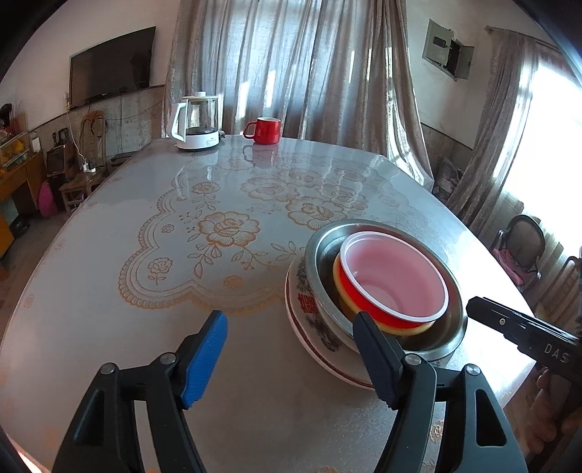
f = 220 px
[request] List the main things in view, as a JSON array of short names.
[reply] ["table", "pink bowl", "metal bowl", "plate", "red mug", "clear jug with white handle", "curtains", "wall-mounted screen", "chair", "gripper fingers", "hand"]
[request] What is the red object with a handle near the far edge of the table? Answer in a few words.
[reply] A red mug
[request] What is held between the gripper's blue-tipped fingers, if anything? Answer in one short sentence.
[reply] Nothing is held between the open fingers.
[request] So how far away from us is point (190,183) in this picture?
[reply] 0.408 metres.
